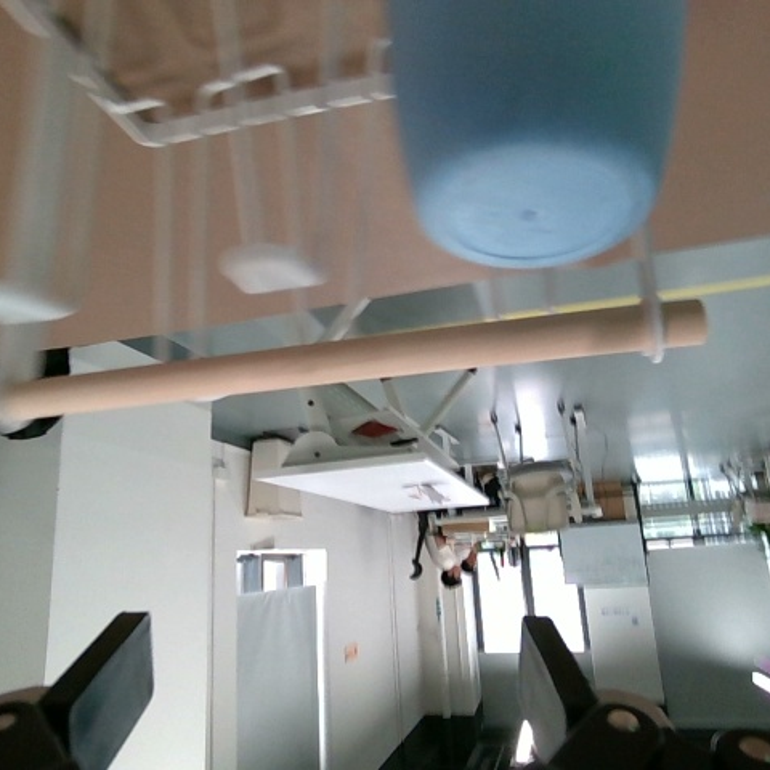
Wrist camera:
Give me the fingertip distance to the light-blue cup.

Roughly 139 millimetres.

